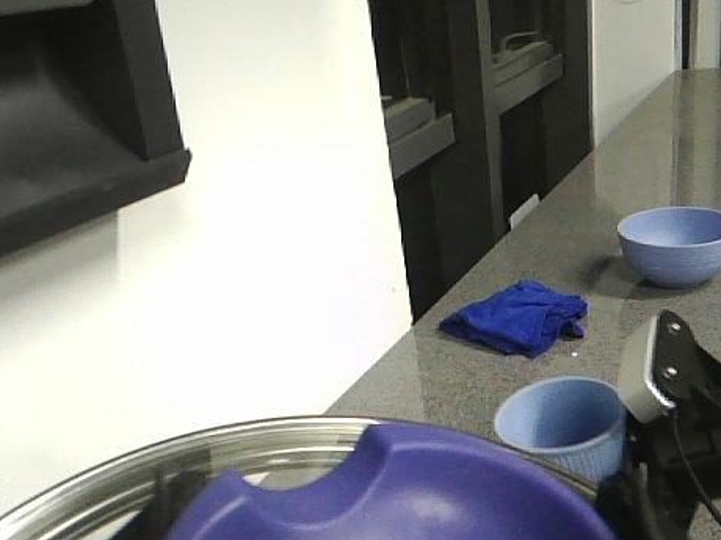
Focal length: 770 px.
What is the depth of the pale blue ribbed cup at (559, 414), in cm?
52.2
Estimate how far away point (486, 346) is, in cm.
90.0
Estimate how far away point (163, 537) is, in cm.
9.0
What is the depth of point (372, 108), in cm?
84.2
